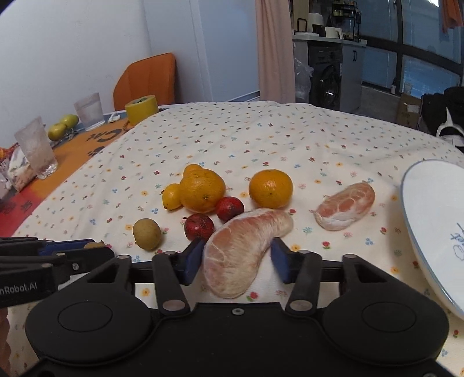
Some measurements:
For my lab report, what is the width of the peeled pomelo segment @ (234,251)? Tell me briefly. I'd put it at 0.034m.
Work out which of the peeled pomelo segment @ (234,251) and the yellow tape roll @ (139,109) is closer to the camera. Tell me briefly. Pretty sure it's the peeled pomelo segment.
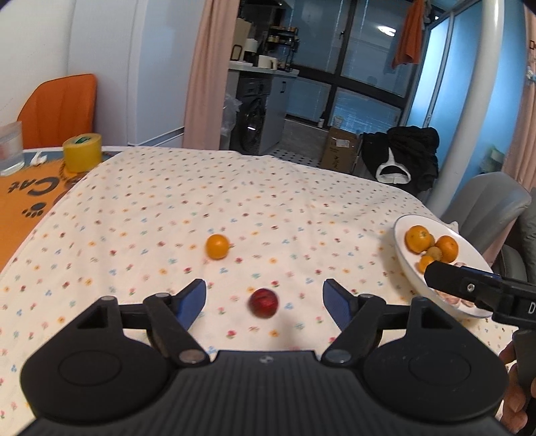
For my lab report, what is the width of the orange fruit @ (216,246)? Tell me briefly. I'd put it at 0.024m.
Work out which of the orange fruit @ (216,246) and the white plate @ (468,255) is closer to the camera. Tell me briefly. Pretty sure it's the orange fruit.
